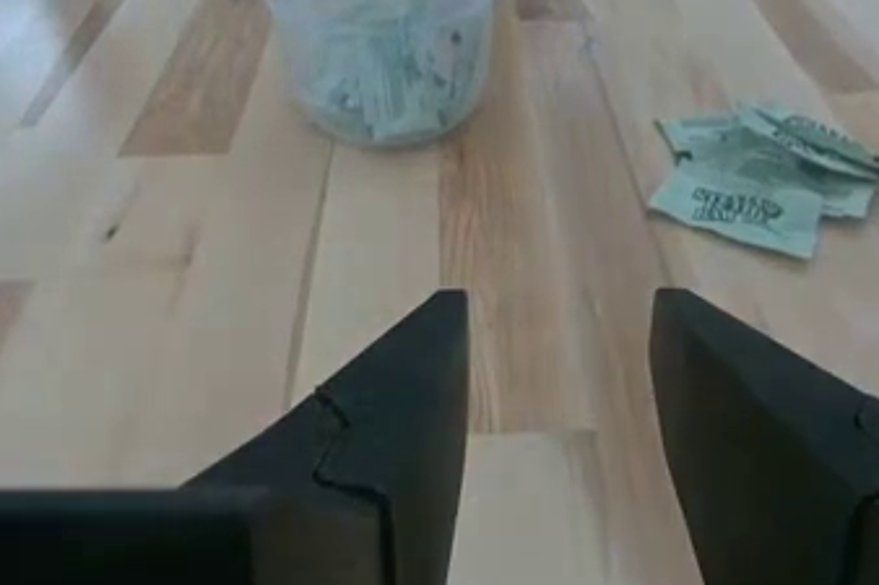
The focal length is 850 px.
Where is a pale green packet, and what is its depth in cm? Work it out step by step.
Position in the image: (765, 214)
Opposite edges: (662, 185), (817, 228)
Apparent size = √((817 - 662)² + (228 - 185)²) = 161 px
Physical size ≈ 5.9 cm
Depth = focal length · physical size / apparent size = 850 · 5.9 / 161 = 31.1 cm
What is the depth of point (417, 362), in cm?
8.2
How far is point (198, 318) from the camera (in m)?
0.276
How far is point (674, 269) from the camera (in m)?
0.294
